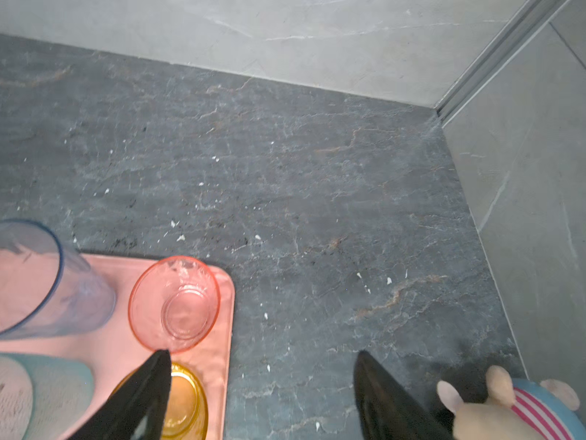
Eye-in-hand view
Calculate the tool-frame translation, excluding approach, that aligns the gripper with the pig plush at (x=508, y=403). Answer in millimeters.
right 278mm, down 207mm
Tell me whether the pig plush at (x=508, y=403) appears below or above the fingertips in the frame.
below
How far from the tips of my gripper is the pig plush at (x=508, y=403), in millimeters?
~359mm
